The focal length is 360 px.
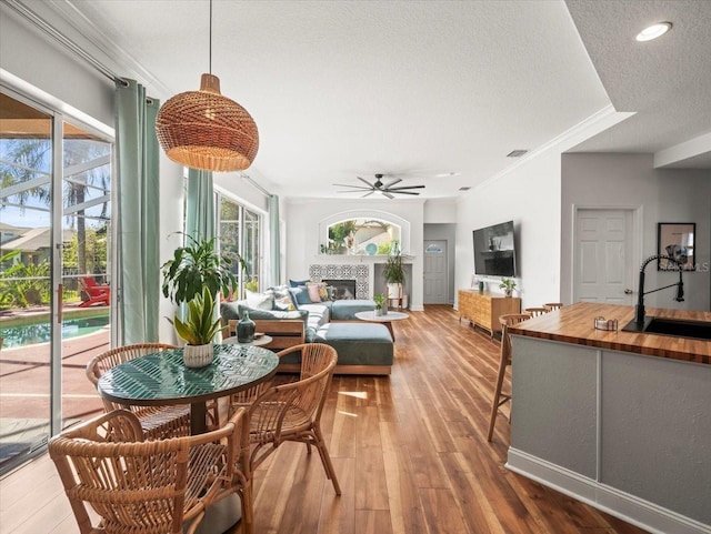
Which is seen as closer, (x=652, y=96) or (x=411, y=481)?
(x=411, y=481)

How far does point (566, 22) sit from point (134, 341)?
140 inches

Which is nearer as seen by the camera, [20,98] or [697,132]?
[20,98]

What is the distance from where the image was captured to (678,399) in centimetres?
166

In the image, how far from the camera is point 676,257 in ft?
15.1

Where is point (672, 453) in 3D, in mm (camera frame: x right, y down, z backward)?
(1482, 872, -1668)

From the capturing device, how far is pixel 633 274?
461 cm

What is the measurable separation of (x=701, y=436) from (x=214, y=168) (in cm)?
274

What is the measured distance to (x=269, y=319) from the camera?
12.3 feet

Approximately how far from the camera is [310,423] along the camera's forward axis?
185cm

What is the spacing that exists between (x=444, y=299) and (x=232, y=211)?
678 cm

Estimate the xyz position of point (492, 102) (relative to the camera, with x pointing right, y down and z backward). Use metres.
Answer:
(1.29, -1.55, -3.36)

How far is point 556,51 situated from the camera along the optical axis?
2520 millimetres

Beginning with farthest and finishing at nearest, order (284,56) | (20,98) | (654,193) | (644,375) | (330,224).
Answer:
(330,224) > (654,193) > (284,56) > (20,98) > (644,375)

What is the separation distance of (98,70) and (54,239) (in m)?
1.18

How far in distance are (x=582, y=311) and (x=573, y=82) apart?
1.90 m

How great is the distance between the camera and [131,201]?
258cm

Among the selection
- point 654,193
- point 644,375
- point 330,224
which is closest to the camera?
point 644,375

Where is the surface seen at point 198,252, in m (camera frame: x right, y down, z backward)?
(-0.97, -0.09, -2.21)

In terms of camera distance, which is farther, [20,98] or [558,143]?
[558,143]

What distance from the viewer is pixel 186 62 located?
2727mm

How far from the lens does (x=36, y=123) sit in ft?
7.25

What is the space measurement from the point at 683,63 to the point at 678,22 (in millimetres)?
624
